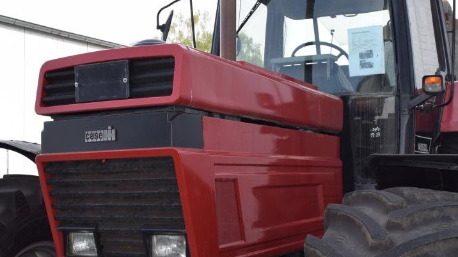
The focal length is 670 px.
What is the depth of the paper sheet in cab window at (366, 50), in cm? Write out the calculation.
Endpoints: (365, 26), (365, 76)
Actual size ≈ 25.5 cm
Size in the image = 76 - 26 = 50 px
Depth = focal length · actual size / size in the image = 670 · 25.5 / 50 = 341.7 cm
